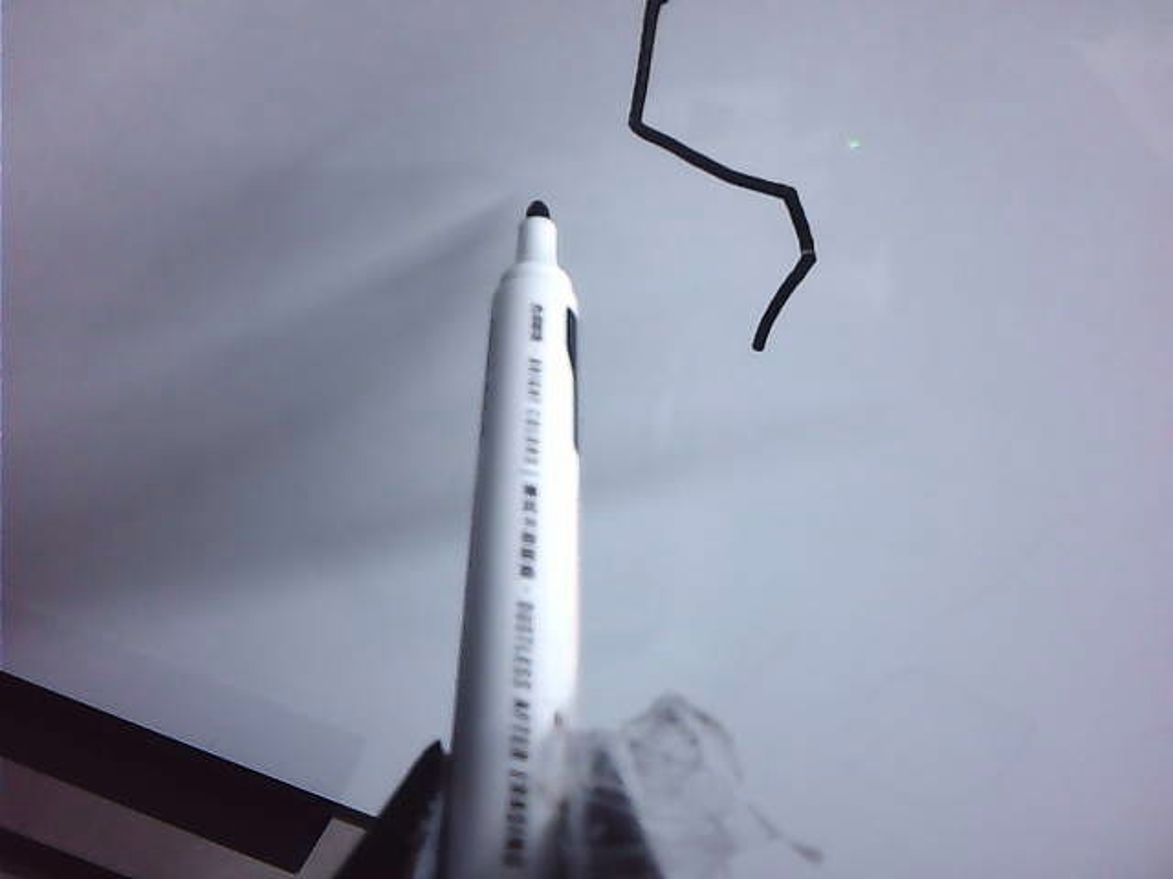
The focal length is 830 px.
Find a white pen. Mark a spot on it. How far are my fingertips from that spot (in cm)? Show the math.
Where the fingertips would meet: at (519, 761), depth ≈ 9.6 cm
White pen: at (519, 636), depth ≈ 10.0 cm
Forward = object depth - fingertip depth = 10.0 - 9.6 = 0.4 cm
Right of the fingertips ≈ 0.0 cm
Down from the fingertips ≈ -1.3 cm
Straight-line distance = √(forward² + right² + down²) = √(0.4² + 0.0² + (-1.3)²) = 1.4 cm
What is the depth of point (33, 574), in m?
0.370
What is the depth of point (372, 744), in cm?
38.5
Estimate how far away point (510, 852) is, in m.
0.084
